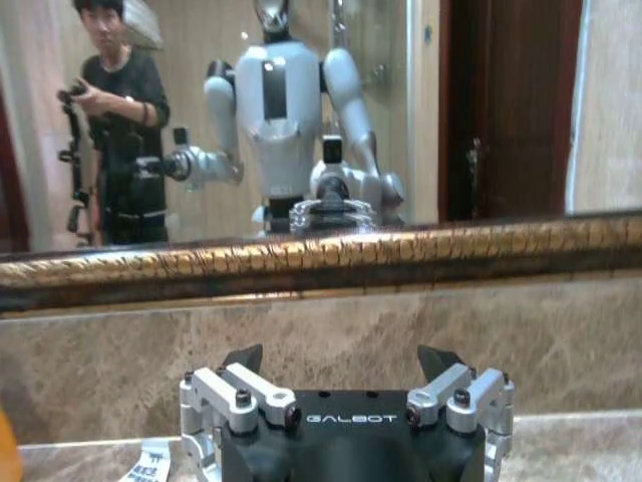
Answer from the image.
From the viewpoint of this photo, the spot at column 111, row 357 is 14.9 inches away.
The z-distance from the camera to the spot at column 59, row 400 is 15.2 inches.
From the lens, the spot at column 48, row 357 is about 14.9 inches away.
